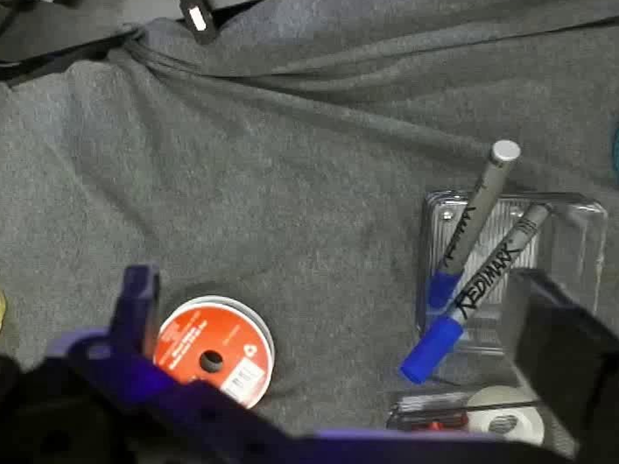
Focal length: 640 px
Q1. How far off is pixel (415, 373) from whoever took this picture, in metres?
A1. About 0.415 m.

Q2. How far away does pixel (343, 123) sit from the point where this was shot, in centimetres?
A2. About 50.9 cm.

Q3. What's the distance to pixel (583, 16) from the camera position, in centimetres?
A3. About 48.5 cm.

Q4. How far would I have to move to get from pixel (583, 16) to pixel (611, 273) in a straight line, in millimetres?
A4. About 191 mm.

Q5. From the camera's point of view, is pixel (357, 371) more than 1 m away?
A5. Nope.

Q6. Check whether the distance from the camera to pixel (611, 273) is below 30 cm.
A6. Nope.

